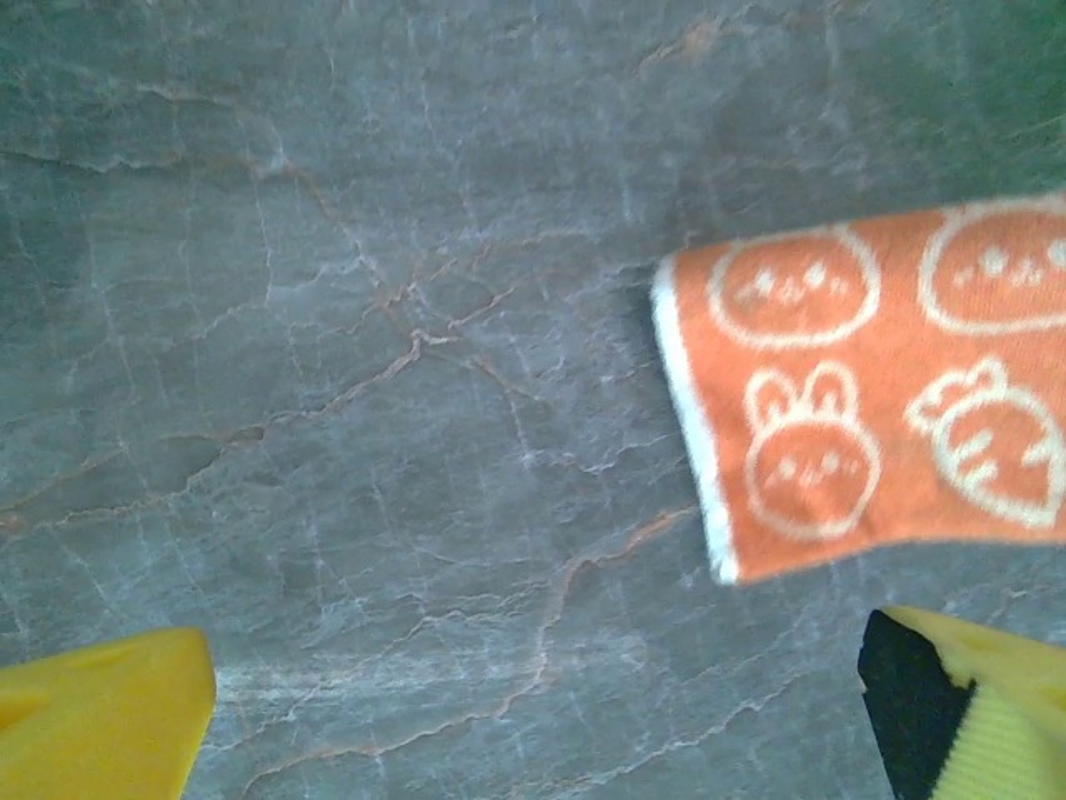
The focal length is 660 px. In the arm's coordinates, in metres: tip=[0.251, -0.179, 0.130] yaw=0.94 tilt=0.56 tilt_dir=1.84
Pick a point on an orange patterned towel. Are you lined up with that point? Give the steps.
Orange patterned towel: at (868, 367)
Going straight down, the gripper lands at: (397, 506)
Gap right in the image ≈ 0.144 m
Gap up in the image ≈ 0.042 m
Image right, in the arm's axes = (cos(yaw), sin(yaw)) = (cos(0.94), sin(0.94)) = (0.590, 0.808)
Image up, in the arm's axes = (-sin(yaw), cos(yaw)) = (-0.808, 0.590)
Move = gap right × image right + gap up × image up = 0.144 × (0.590, 0.808) + 0.042 × (-0.808, 0.590) = (0.051, 0.141) m
Goal = tip + move = (0.251, -0.179) + (0.051, 0.141) = (0.302, -0.038) m
Distance to move = √(0.051² + 0.141²) = 0.150 m
Lined up (within 0.02 m)? 0.150 ≥ 0.02, so no
